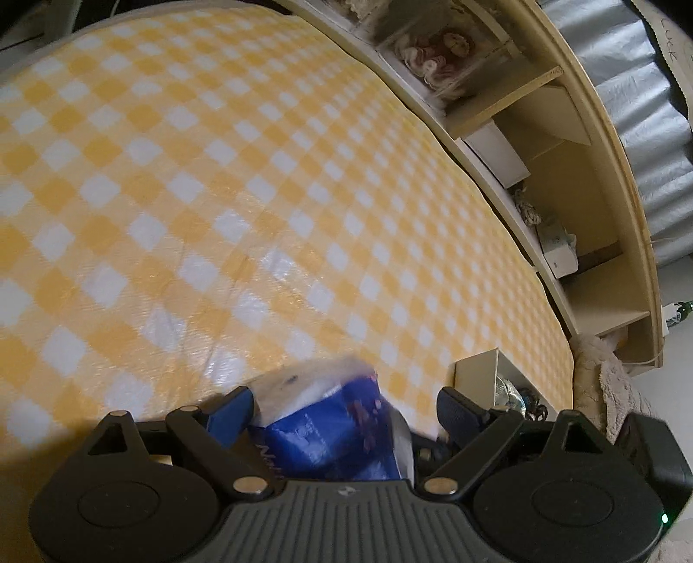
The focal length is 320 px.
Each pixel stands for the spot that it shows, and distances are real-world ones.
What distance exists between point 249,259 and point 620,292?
1025mm

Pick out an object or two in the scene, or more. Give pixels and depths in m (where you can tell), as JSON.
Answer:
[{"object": "blue tissue pack", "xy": [329, 433]}, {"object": "checkered bench", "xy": [260, 195], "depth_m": 0.208}]

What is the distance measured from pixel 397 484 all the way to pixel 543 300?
2.323ft

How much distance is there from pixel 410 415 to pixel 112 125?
12.29 inches

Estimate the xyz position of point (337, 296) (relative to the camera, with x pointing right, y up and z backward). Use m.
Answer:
(-0.006, 0.014, -0.236)

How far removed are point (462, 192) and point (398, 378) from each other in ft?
1.13

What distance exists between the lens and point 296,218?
0.740ft

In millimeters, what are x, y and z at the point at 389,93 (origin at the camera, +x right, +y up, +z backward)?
(69, 352, -419)

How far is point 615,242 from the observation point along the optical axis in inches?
28.91

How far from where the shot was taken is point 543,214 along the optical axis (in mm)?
761

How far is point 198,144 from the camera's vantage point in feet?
0.59

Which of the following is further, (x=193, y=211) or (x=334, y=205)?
(x=334, y=205)

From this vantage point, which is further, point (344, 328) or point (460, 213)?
point (460, 213)

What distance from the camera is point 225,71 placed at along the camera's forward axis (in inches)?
8.18

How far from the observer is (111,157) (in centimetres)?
13.5

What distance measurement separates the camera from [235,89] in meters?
0.21

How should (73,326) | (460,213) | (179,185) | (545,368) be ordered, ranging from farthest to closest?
(545,368)
(460,213)
(179,185)
(73,326)

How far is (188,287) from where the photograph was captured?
161 millimetres
